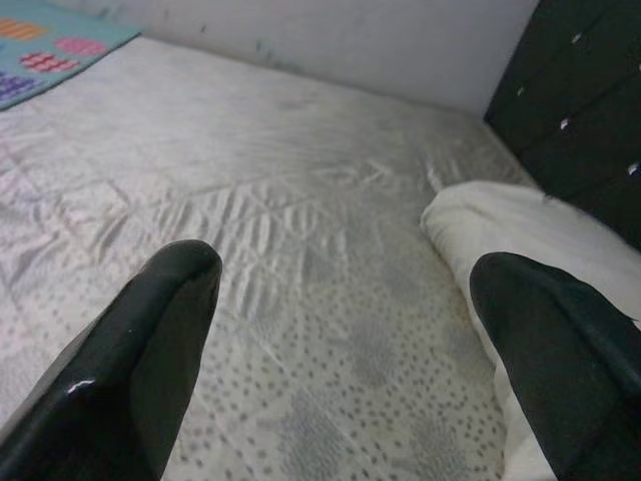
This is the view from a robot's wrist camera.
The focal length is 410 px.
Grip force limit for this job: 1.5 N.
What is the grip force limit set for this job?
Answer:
1.5 N
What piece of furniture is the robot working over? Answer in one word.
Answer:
Bed
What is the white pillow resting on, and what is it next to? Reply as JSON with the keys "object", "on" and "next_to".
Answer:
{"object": "white pillow", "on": "patterned bed sheet", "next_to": "dark tufted headboard"}
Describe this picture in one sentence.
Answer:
Two dark gripper fingers reach over a bed with a pale patterned sheet, with a white pillow and a dark tufted headboard on the right and a teal cloth with colourful shapes at the top left.
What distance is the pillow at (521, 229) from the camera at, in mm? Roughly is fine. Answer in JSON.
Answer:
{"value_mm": 612}
